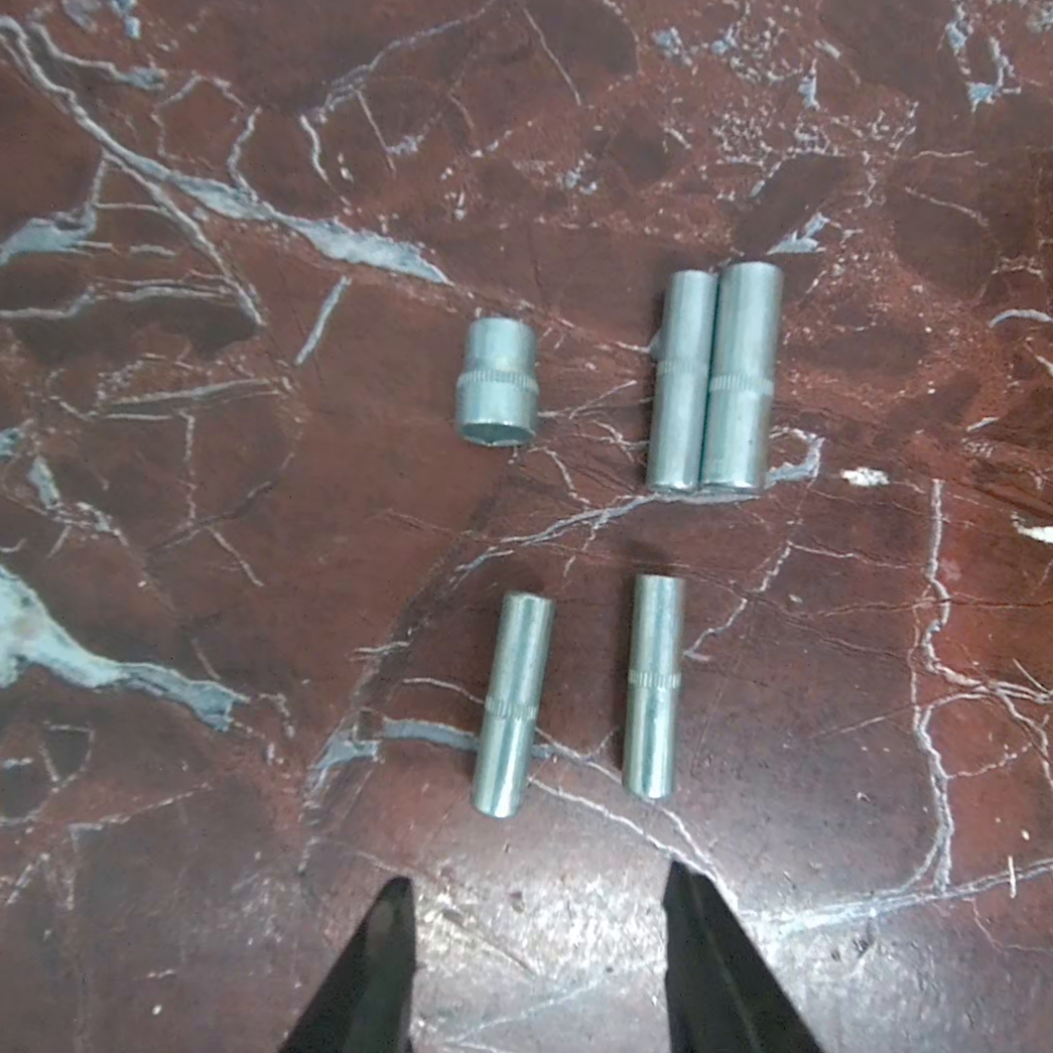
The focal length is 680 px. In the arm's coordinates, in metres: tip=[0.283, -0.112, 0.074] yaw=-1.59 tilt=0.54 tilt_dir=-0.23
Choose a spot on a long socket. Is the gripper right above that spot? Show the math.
Long socket: pixel (516, 684)
Where the gripper would land: (514, 782)
Error right in the picture: about 0.001 m
Error up in the picture: about 0.019 m
Picture right, in the arm's axes = (cos(yaw), sin(yaw)) = (cos(-1.59), sin(-1.59)) = (-0.019, -1.000)
Picture up, in the arm's axes = (-sin(yaw), cos(yaw)) = (1.000, -0.019)
Move = error right * picture right + error up * picture up = 0.001 * (-0.019, -1.000) + 0.019 * (1.000, -0.019) = (0.019, -0.001) m
New position = tip + move = (0.283, -0.112) + (0.019, -0.001) = (0.302, -0.113) m
Distance to move = sqrt(0.019^2 + (-0.001)^2) = 0.019 m
Lined up (within 0.02 m)? 0.019 < 0.02, so yes
